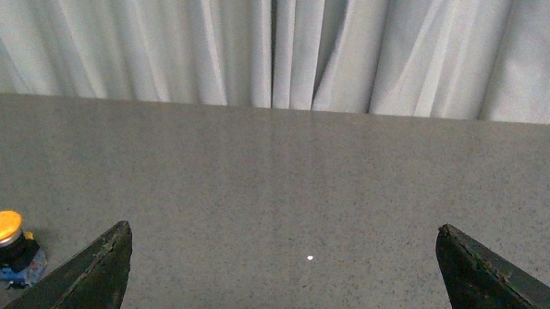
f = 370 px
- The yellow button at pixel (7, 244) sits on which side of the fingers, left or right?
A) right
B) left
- B
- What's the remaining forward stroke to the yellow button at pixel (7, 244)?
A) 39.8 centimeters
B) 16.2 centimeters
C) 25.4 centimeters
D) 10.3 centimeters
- B
